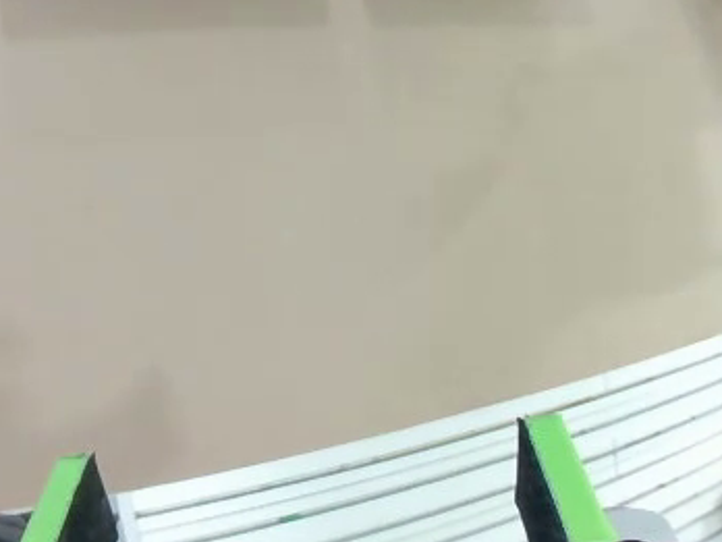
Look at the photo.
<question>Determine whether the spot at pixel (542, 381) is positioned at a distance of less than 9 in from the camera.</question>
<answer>No.</answer>
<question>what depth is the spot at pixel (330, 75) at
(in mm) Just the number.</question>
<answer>499</answer>
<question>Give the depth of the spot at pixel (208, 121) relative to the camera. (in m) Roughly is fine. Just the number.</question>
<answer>0.46</answer>
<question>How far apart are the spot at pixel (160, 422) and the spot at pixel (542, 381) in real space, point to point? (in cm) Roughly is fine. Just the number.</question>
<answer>28</answer>
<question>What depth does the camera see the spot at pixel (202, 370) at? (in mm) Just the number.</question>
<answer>447</answer>
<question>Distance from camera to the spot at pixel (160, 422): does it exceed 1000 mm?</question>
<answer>No.</answer>
